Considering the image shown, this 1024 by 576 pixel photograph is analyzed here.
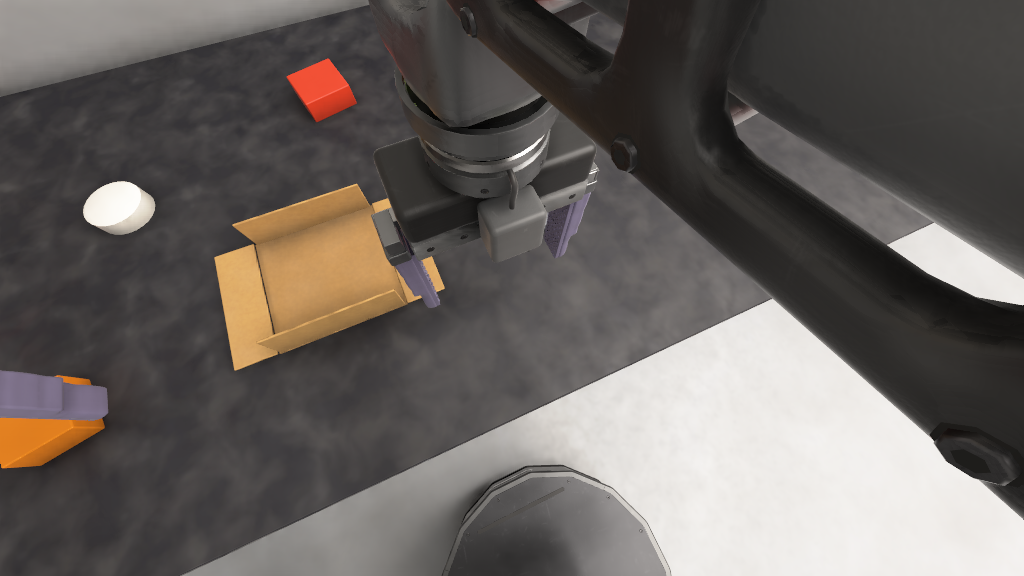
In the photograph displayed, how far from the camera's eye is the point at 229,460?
405 millimetres

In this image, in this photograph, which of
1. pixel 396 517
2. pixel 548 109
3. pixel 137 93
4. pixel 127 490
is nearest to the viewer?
pixel 548 109

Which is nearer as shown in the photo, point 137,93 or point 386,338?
point 386,338

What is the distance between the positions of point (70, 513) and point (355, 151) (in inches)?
20.46

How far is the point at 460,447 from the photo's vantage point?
49.95 inches

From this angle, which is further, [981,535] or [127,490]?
[981,535]

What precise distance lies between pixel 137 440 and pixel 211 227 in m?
0.268

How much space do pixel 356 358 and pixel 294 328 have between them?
0.077 meters

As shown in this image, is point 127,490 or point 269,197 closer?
point 127,490

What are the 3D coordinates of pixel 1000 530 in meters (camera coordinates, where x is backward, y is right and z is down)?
(-1.214, 1.589, 0.789)

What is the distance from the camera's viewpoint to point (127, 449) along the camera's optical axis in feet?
1.336

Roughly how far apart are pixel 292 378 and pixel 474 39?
1.479 ft

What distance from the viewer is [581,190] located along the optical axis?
228 millimetres

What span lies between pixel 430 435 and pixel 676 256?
0.388 metres

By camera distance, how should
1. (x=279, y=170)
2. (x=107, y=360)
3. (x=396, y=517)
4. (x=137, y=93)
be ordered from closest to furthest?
(x=107, y=360) < (x=279, y=170) < (x=137, y=93) < (x=396, y=517)

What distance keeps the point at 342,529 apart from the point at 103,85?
1234mm

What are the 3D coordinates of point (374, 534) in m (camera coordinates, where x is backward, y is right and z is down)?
(-1.172, -0.432, 0.774)

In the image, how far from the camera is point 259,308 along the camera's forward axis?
462 mm

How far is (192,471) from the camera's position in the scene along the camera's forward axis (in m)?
0.401

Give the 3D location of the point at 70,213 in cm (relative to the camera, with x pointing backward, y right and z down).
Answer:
(-51.1, -60.4, -10.2)

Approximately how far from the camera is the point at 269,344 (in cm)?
41.3

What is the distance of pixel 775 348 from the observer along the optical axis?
141.8 cm

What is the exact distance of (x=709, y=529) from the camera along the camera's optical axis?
1.197 meters
